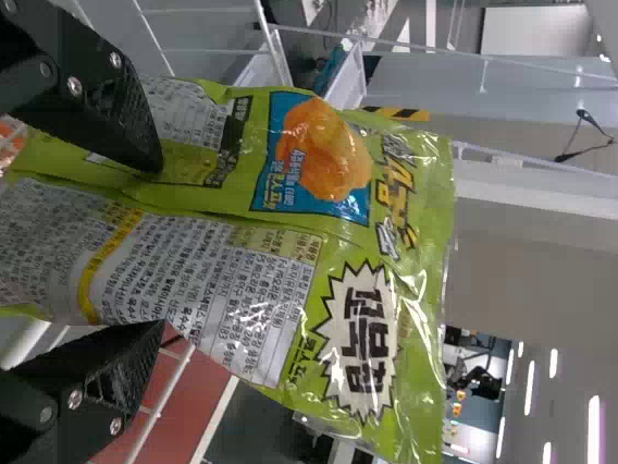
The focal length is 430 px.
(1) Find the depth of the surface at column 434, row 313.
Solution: approximately 6.5 in
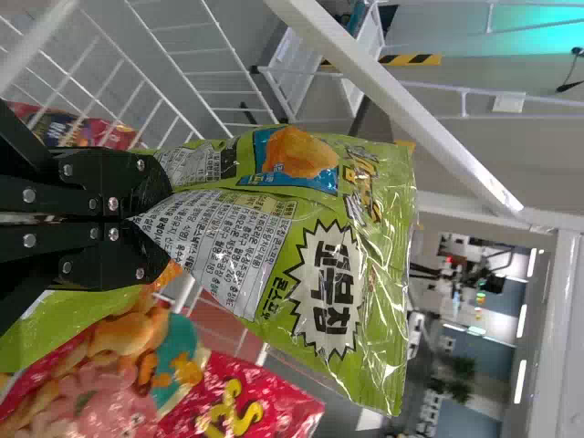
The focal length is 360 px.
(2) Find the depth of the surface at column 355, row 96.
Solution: approximately 73.2 in
